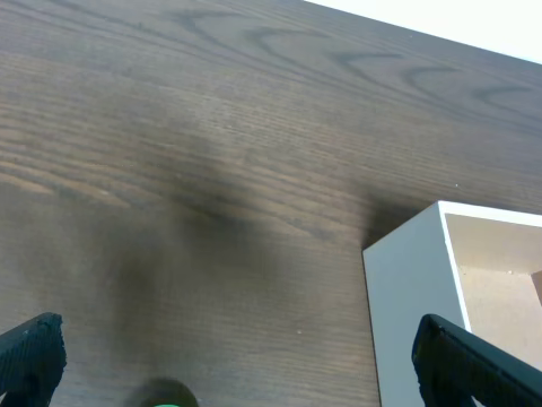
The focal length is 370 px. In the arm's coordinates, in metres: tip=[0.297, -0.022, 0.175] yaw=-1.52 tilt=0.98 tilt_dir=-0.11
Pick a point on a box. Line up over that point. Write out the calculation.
Box: pixel (483, 266)
Spot straight below the gripper: (172, 379)
Error right in the image: about 0.284 m
Error up in the image: about 0.102 m
Image right, in the arm's axes = (cos(yaw), sin(yaw)) = (cos(-1.52), sin(-1.52)) = (0.051, -0.999)
Image up, in the arm's axes = (-sin(yaw), cos(yaw)) = (0.999, 0.051)
Move = error right * image right + error up * image up = 0.284 * (0.051, -0.999) + 0.102 * (0.999, 0.051) = (0.116, -0.279) m
Target = tip + move = (0.297, -0.022) + (0.116, -0.279) = (0.413, -0.301) m
Length of the move = sqrt(0.116^2 + (-0.279)^2) = 0.302 m
Already lined up (within 0.02 m)? 0.302 >= 0.02, so no
